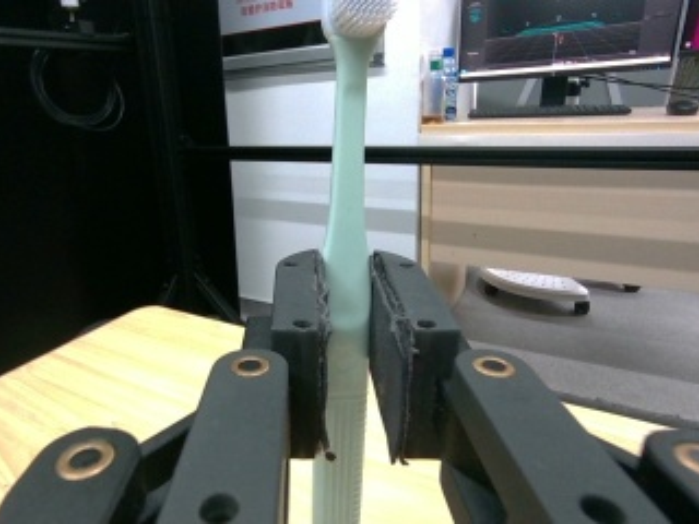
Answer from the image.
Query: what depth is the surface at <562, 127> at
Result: About 1.194 m
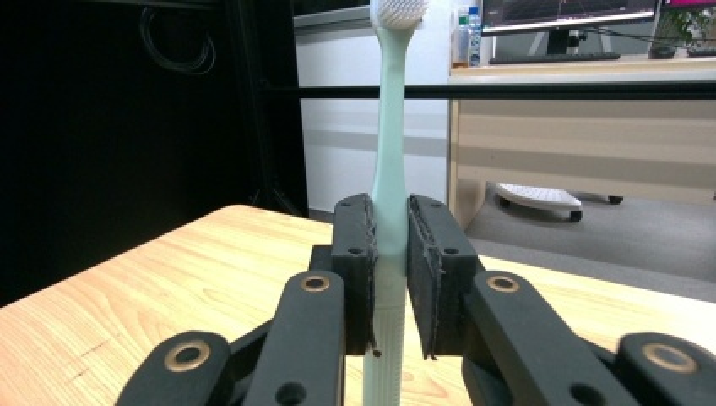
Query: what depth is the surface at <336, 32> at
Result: About 1.470 m
